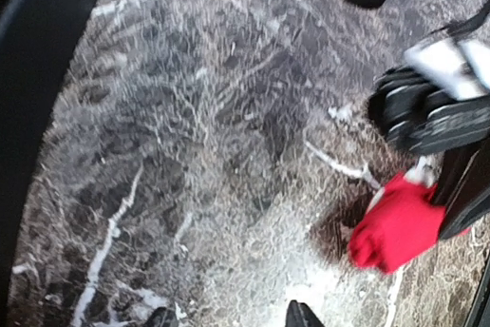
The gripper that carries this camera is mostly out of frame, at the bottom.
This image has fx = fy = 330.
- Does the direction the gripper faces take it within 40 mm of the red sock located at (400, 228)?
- No
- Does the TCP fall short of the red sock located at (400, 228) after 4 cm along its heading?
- Yes
